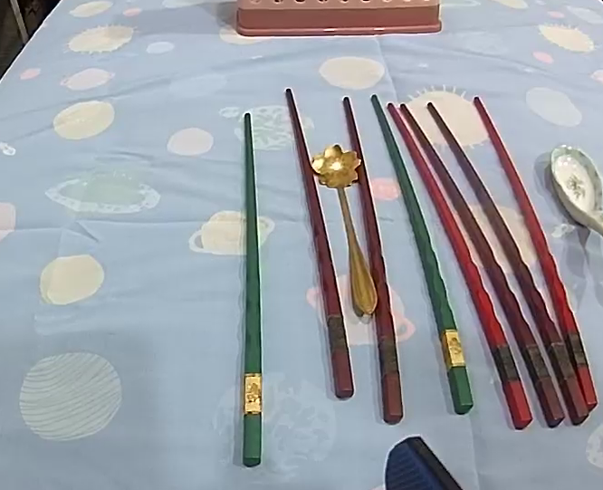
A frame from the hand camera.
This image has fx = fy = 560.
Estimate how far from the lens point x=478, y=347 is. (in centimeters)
25.2 cm
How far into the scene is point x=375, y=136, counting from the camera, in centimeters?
36.2 cm
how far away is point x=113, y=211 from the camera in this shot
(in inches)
12.2 in
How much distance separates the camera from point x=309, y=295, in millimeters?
271 mm
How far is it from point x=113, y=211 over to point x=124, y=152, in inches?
2.2 in
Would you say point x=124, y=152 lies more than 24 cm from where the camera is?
yes
